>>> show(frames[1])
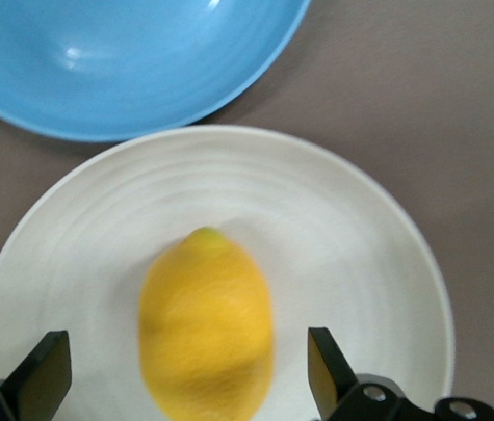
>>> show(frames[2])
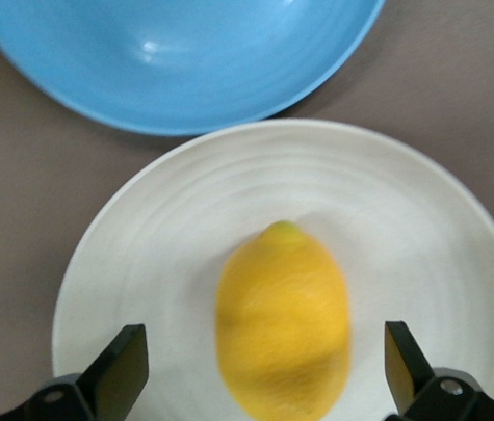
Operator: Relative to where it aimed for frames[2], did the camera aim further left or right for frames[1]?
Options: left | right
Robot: right
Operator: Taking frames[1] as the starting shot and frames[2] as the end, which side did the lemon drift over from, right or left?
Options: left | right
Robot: left
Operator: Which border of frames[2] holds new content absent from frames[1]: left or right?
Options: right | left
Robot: left
